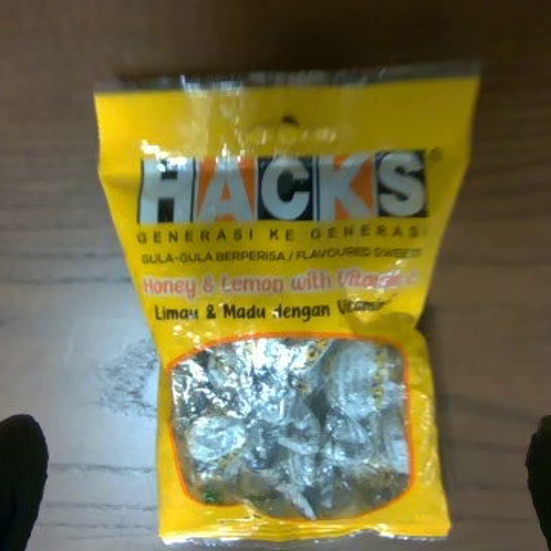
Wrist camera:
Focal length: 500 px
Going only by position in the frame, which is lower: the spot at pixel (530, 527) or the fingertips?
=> the spot at pixel (530, 527)
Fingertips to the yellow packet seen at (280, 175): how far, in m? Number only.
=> 0.088
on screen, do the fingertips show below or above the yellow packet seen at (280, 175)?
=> below
